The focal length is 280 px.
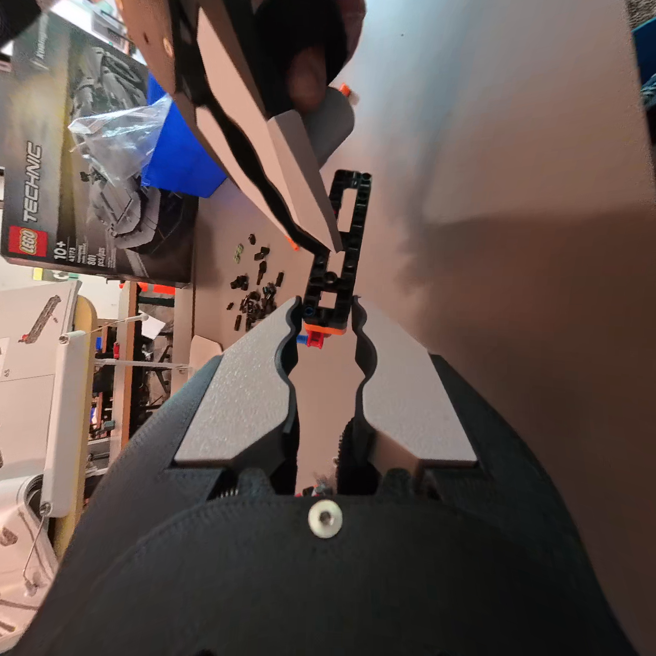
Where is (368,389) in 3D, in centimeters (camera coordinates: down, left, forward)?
(1.8, -1.2, 8.0)

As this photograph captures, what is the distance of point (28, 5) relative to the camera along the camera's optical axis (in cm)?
11.0

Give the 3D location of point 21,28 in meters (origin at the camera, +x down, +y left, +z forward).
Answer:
(-0.123, 0.126, 0.113)

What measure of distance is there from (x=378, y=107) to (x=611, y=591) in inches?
11.42

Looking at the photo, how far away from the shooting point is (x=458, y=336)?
152 mm

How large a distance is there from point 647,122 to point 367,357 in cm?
13.9

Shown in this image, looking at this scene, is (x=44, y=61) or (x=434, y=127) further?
(x=44, y=61)

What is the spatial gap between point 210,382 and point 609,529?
0.156 metres

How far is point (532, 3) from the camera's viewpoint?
0.134 m

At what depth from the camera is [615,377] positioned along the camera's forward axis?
10.6 centimetres

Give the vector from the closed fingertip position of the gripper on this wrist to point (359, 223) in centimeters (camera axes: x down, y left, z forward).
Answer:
(-4.3, -1.8, 0.4)

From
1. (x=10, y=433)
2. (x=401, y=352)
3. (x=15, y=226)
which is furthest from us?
(x=15, y=226)

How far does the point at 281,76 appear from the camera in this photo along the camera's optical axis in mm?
114

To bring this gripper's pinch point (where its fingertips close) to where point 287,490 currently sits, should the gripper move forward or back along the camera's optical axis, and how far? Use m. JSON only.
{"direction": "forward", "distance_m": 0.102}

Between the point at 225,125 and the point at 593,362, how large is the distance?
0.198 m

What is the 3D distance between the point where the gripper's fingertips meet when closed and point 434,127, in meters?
0.128

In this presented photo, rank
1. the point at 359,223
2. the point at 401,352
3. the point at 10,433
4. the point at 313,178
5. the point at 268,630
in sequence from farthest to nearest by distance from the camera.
the point at 10,433 → the point at 359,223 → the point at 313,178 → the point at 401,352 → the point at 268,630

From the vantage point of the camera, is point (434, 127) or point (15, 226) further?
point (15, 226)

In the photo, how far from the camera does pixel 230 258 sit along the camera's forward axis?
1.361 ft

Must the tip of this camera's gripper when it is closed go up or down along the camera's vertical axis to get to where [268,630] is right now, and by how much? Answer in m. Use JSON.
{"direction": "down", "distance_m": 0.057}

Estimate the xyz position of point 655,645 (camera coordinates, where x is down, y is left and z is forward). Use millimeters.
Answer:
(109, -112, 94)

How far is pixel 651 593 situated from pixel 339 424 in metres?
0.160

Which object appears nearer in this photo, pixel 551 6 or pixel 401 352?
pixel 401 352

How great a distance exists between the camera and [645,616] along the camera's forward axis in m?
0.096

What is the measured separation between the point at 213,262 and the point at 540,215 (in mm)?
461

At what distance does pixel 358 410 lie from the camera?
7.5 centimetres

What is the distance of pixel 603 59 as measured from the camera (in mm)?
113
